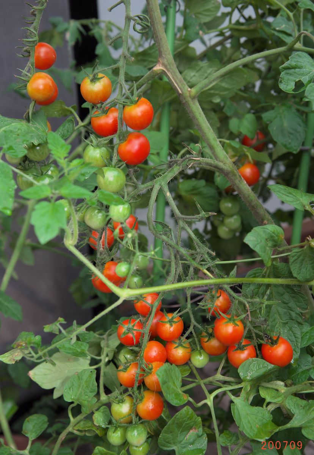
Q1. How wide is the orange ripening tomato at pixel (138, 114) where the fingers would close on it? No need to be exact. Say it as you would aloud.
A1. One inch

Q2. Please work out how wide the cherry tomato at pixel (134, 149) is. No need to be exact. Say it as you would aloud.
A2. One inch

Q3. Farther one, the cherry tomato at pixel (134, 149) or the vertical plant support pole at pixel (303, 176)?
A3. The vertical plant support pole

